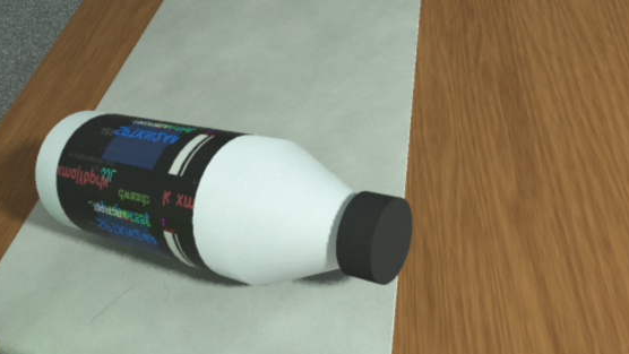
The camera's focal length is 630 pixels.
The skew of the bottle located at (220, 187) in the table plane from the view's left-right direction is 30°.
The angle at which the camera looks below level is 40°.
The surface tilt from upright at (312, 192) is 65°.
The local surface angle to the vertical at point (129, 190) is 46°.
